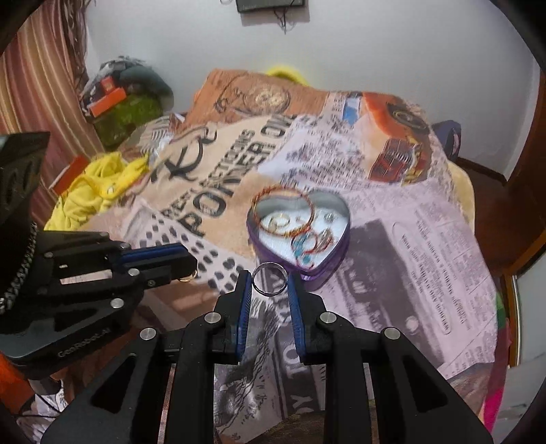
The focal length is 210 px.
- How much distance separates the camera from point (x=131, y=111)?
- 113.0 centimeters
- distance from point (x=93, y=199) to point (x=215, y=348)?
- 62.5 centimeters
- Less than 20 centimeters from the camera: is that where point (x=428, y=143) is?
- no
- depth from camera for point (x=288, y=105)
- 50.4 centimeters
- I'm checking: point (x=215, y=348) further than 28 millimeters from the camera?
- yes
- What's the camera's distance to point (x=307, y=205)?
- 21.4 centimeters
